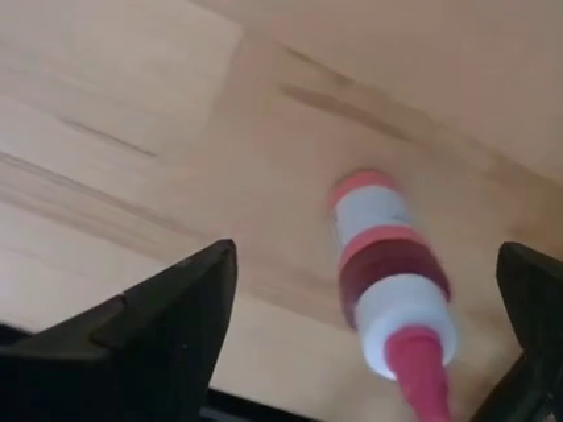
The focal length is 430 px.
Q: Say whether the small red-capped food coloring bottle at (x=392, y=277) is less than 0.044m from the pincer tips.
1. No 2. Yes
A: 2
